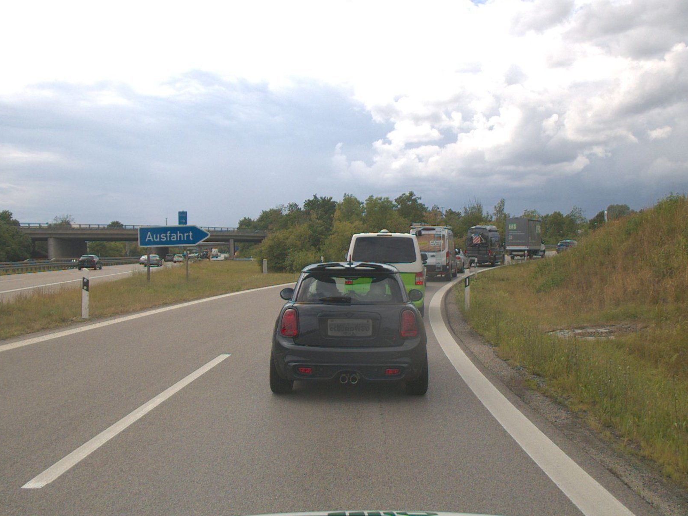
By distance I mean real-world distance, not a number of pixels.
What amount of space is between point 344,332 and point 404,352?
65 centimetres

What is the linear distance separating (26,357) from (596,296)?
13.6 m

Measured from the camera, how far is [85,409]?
691 centimetres

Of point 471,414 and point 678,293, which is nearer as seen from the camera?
point 471,414

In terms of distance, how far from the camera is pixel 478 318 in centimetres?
1538

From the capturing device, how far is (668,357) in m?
10.7

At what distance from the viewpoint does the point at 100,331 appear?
1329cm

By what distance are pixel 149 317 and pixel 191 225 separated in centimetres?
1864

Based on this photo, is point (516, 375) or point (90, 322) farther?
point (90, 322)

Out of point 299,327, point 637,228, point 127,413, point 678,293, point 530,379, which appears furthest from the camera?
point 637,228

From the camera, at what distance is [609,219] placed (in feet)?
102

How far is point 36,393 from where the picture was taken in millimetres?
7733

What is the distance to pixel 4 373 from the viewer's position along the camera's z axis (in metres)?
8.72

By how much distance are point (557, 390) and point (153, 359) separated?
5608 mm

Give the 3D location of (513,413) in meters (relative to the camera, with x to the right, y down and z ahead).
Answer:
(1.65, 1.45, 6.76)

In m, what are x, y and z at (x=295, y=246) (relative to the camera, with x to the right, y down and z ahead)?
(-4.74, -1.06, 68.13)

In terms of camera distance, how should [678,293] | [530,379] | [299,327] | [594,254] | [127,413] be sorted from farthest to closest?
1. [594,254]
2. [678,293]
3. [530,379]
4. [299,327]
5. [127,413]

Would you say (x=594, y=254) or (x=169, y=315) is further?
(x=594, y=254)

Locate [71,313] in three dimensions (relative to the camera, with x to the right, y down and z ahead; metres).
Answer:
(-6.63, 1.28, 16.91)

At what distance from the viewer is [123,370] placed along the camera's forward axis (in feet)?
29.9

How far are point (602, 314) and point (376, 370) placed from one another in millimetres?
9878

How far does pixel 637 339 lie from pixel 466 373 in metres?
4.27

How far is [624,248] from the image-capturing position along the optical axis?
22.0 metres
